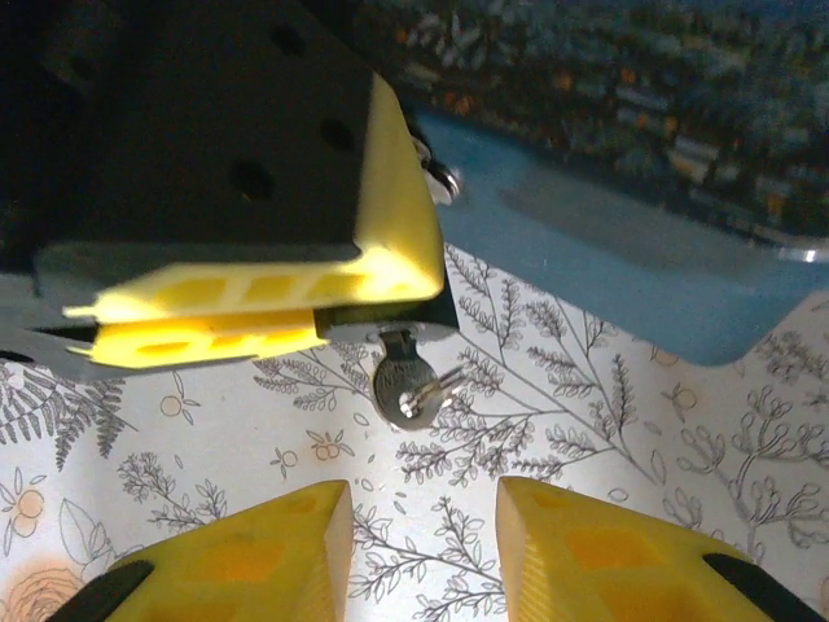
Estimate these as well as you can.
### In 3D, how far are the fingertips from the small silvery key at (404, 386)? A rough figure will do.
23mm

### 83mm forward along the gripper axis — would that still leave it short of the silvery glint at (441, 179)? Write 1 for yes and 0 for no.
0

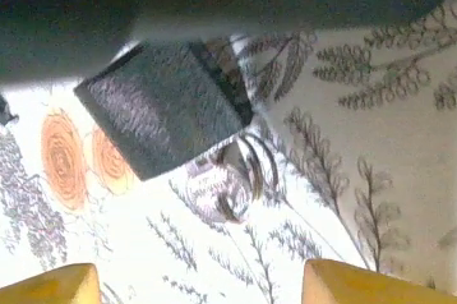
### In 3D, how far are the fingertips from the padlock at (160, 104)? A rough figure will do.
38mm

